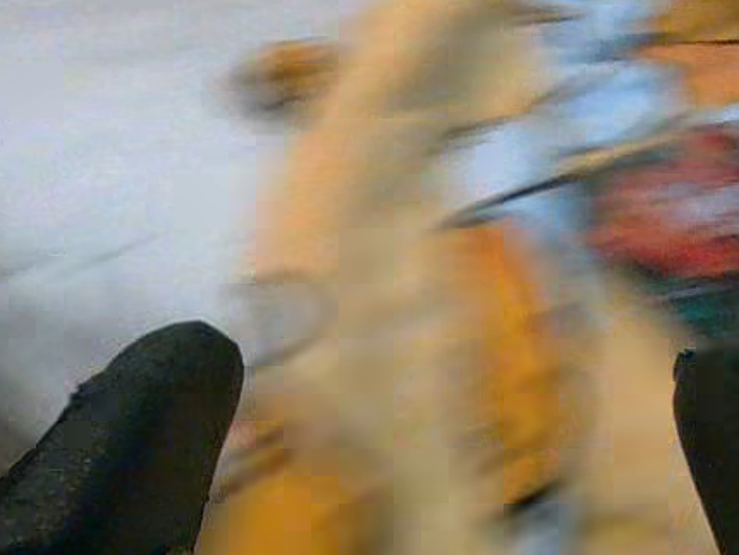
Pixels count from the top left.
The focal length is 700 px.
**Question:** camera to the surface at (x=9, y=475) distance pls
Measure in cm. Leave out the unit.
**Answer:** 6.8

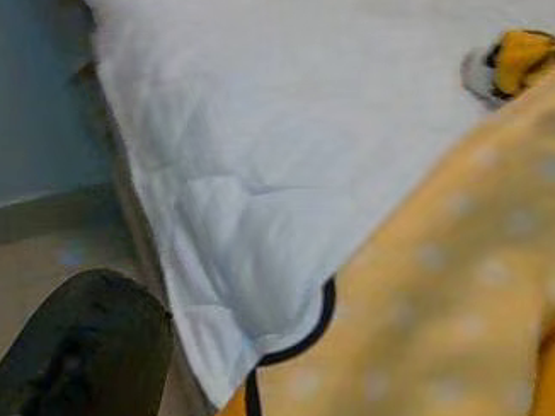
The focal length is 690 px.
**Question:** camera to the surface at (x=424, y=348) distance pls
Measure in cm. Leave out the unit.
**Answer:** 23.8

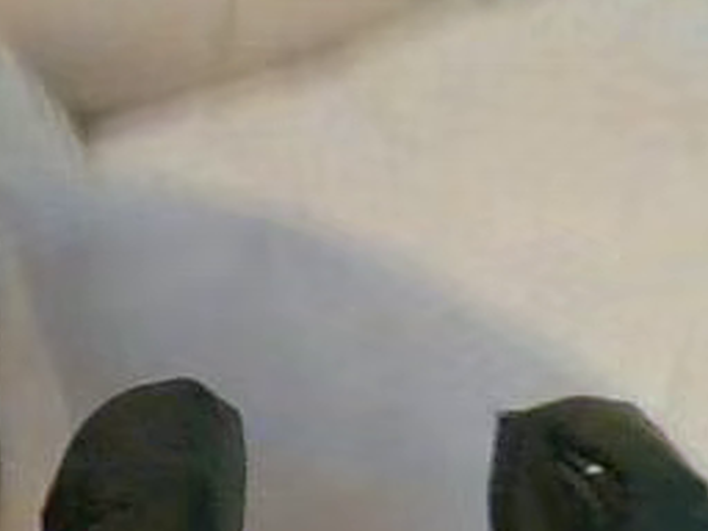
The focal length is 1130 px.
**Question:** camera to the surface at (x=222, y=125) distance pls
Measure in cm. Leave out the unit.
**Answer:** 93.3

